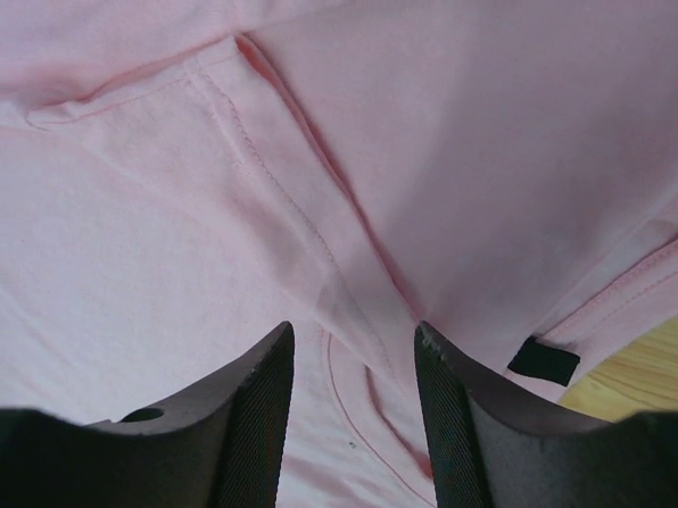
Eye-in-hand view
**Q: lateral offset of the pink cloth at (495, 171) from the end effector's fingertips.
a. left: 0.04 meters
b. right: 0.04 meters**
b

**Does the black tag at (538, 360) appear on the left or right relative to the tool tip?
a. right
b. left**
a

